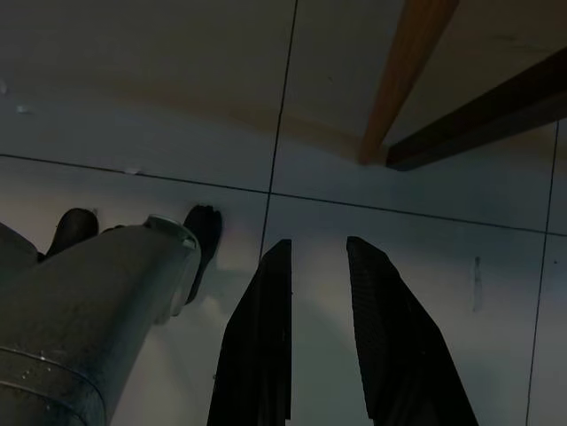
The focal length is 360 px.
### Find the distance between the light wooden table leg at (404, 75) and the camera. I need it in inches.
It's 17.6 inches away.

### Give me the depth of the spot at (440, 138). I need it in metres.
0.518 metres or so.

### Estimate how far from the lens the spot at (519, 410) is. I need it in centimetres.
Somewhere near 69.8 centimetres.

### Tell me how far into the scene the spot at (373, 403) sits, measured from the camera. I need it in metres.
0.074 metres.

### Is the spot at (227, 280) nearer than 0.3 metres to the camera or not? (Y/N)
N

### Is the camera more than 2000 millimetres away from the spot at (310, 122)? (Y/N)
N

